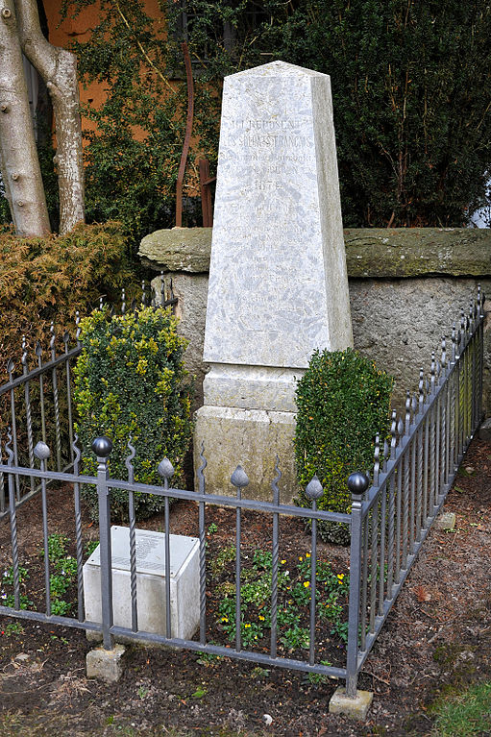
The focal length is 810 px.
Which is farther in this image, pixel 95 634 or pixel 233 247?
pixel 233 247

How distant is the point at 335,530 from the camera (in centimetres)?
427

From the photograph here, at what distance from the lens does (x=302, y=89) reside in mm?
4477

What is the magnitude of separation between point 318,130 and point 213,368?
1.53 m

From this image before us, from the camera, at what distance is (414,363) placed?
5598 mm

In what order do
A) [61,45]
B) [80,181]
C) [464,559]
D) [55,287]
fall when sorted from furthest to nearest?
[61,45] > [80,181] > [55,287] > [464,559]

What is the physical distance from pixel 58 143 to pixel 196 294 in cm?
211

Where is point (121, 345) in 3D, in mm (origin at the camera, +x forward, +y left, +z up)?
(4410, 673, 125)

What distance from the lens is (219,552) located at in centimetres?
421

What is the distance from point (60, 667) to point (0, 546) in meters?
1.25

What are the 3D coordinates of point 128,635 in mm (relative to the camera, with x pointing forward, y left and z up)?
(3254, 469, -1070)

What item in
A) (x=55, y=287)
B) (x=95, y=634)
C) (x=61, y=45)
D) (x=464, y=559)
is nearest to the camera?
(x=95, y=634)

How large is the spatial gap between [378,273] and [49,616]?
10.4ft

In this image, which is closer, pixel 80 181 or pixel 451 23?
pixel 451 23

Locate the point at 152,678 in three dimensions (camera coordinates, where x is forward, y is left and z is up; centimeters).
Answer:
(326, 37, -124)

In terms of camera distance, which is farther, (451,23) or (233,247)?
(451,23)

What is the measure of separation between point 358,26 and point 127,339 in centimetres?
304

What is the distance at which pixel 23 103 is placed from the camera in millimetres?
6219

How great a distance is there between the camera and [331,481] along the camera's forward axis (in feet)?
13.8

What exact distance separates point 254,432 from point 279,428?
0.52 ft

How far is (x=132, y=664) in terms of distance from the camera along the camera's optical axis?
335 cm

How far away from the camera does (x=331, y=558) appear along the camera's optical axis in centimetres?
417

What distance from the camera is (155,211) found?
720 cm
